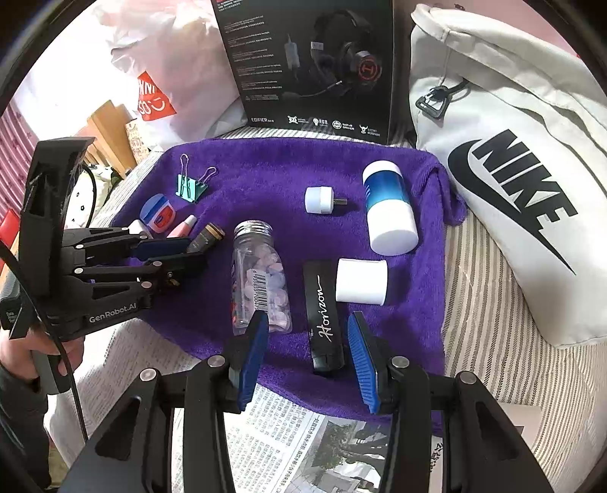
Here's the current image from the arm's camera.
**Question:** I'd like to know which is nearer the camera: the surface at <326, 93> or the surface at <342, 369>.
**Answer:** surface at <342, 369>

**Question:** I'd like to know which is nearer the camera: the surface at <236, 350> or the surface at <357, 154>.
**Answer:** surface at <236, 350>

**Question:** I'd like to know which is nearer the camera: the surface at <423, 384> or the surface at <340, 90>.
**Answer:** surface at <423, 384>

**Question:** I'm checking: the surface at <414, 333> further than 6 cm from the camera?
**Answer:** yes

